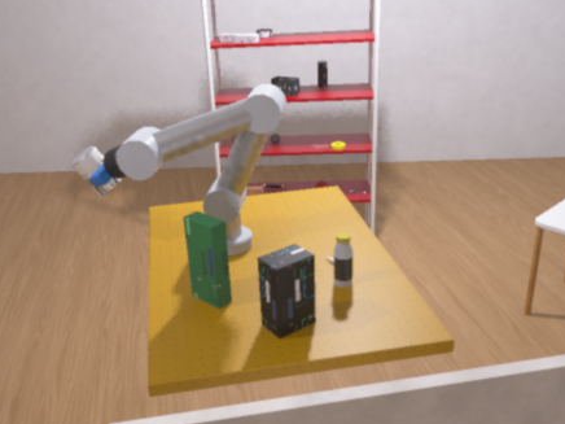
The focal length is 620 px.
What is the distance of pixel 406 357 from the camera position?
1.181 m

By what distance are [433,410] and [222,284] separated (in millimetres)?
642

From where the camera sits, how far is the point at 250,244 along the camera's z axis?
1.559 m

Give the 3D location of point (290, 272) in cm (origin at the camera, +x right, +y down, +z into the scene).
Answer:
(1.6, 11.5, 116.7)

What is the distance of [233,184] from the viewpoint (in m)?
1.472

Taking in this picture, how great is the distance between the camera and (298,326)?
122.6cm

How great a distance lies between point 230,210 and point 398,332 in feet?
1.659

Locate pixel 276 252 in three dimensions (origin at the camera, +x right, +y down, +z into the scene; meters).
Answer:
(-0.012, 0.079, 1.205)

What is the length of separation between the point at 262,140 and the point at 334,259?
323mm

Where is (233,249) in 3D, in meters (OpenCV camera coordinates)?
(-0.120, 0.093, 1.521)

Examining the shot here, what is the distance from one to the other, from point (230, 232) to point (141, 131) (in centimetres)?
34.0

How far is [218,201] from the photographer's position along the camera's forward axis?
4.848 feet

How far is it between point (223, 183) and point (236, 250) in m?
0.173

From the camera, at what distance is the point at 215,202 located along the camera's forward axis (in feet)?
4.856

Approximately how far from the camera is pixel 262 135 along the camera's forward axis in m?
1.420

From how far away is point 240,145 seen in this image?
4.698 feet

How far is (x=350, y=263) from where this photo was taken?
1359mm

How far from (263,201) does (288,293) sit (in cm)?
68.8
